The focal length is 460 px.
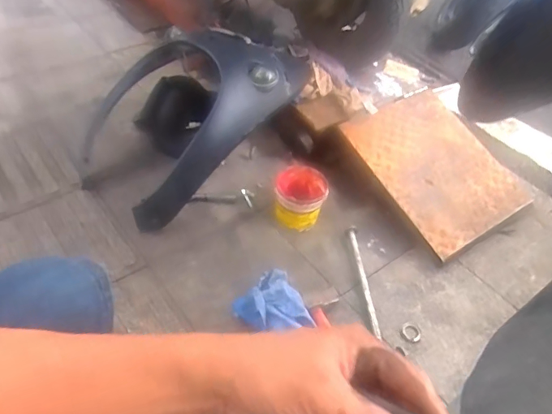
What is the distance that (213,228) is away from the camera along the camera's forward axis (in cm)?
111.1

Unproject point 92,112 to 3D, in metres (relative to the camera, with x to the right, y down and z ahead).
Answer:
(-0.510, -0.262, 1.281)

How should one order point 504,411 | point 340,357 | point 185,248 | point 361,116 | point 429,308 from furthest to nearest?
point 361,116 → point 185,248 → point 429,308 → point 504,411 → point 340,357

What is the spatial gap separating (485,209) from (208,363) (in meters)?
1.04

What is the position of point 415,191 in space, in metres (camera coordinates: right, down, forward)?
(0.340, -0.037, 1.127)

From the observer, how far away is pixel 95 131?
127.7cm

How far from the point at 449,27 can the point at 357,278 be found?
30.78 inches

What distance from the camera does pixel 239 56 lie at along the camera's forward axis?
1.33 metres

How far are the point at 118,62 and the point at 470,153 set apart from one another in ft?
3.46

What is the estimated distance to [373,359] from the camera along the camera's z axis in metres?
0.27

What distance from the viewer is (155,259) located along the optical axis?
1.06 meters

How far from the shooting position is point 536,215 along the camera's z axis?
1.19 metres

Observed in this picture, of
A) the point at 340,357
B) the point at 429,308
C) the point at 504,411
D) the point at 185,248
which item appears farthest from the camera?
the point at 185,248

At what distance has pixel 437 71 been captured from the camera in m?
1.38

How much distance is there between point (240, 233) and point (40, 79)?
2.617 feet

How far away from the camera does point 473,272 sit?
106.0 cm

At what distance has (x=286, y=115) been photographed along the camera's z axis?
3.863 ft

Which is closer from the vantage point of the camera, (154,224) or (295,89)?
(154,224)

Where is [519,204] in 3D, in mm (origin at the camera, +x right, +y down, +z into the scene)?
(628, -7, 1189)

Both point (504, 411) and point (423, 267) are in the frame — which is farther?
point (423, 267)

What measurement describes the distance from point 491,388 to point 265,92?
32.48 inches

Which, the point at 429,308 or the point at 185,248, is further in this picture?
the point at 185,248

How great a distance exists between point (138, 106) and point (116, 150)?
0.15m
